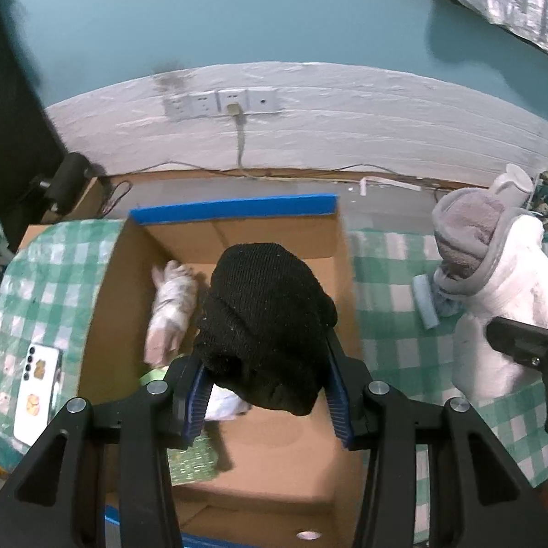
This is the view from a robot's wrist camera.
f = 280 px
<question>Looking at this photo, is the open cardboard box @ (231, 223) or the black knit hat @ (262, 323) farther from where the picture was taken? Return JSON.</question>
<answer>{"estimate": "open cardboard box"}</answer>
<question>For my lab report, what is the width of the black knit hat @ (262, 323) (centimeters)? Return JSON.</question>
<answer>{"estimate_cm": 4.5}</answer>
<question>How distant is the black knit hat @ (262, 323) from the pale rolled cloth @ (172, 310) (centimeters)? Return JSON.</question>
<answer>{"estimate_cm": 22.2}</answer>
